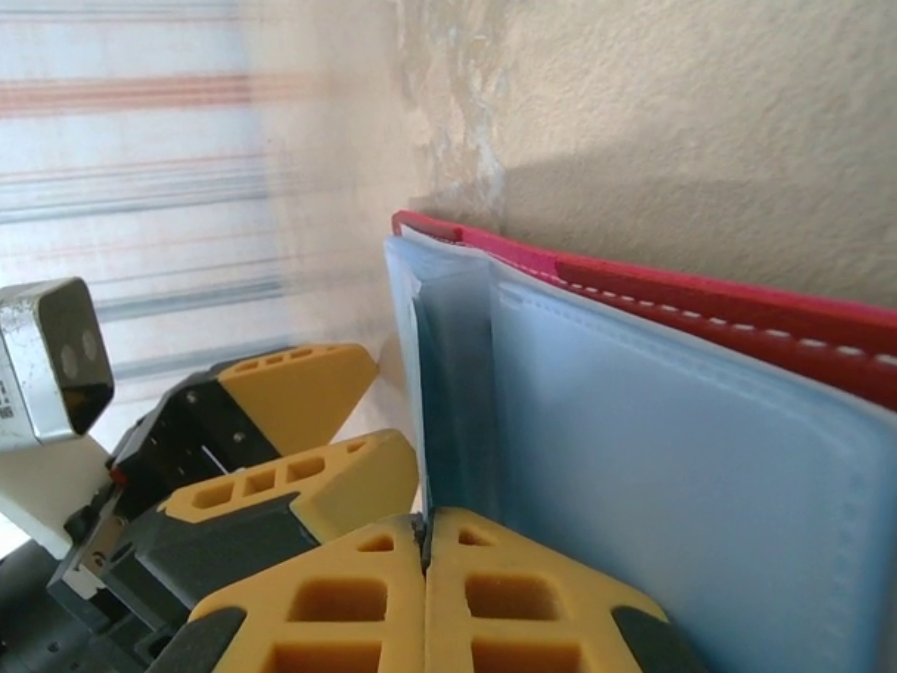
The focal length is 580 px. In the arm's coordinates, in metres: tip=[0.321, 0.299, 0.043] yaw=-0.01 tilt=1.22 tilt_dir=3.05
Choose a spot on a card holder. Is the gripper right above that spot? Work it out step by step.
Card holder: pixel (713, 477)
Where the gripper would land: (527, 514)
Error right in the image ≈ 0.034 m
Error up in the image ≈ 0.031 m
Image right, in the arm's axes = (cos(yaw), sin(yaw)) = (cos(-0.01), sin(-0.01)) = (1.000, -0.010)
Image up, in the arm's axes = (-sin(yaw), cos(yaw)) = (0.010, 1.000)
Move = error right × image right + error up × image up = 0.034 × (1.000, -0.010) + 0.031 × (0.010, 1.000) = (0.034, 0.031) m
Target = tip + move = (0.321, 0.299) + (0.034, 0.031) = (0.355, 0.330) m
Length of the move = √(0.034² + 0.031²) = 0.046 m
Lined up (within 0.02 m)? 0.046 ≥ 0.02, so no
